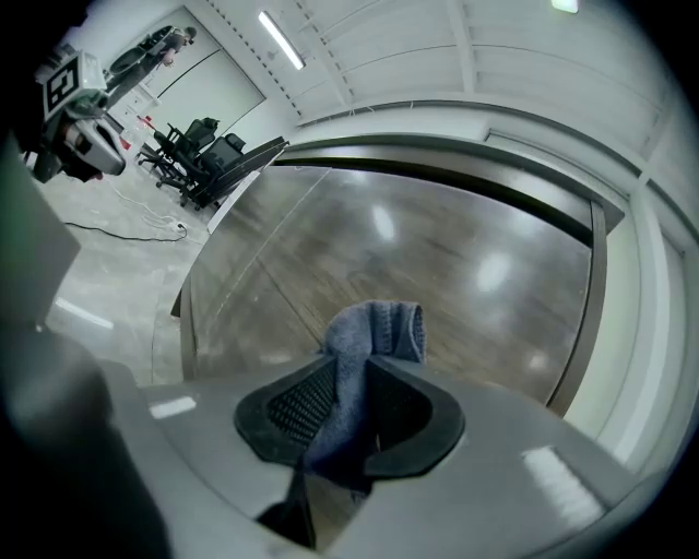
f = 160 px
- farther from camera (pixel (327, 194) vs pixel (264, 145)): pixel (264, 145)
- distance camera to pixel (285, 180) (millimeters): 330
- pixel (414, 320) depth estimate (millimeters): 105
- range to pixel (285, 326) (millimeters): 159
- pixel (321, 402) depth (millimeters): 82
